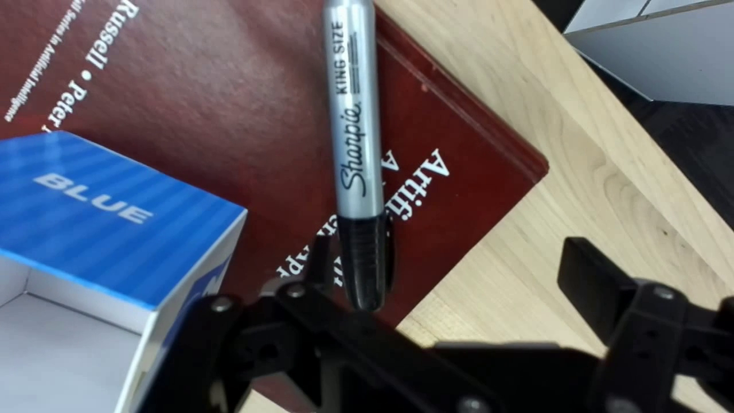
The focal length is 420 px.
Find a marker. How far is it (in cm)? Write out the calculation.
Pixel: (370, 251)
Edges: (333, 156), (380, 153)
Size in the image = √((380 - 333)² + (156 - 153)²) = 47 px
True size ≈ 2.0 cm
Depth = focal length · true size / size in the image = 420 · 2.0 / 47 = 17.9 cm
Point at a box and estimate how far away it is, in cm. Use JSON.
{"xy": [118, 237], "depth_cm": 13.8}
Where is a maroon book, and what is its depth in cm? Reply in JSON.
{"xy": [184, 81], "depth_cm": 18.6}
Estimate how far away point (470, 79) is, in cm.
22.3
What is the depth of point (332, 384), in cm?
9.8
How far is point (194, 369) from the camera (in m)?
0.086
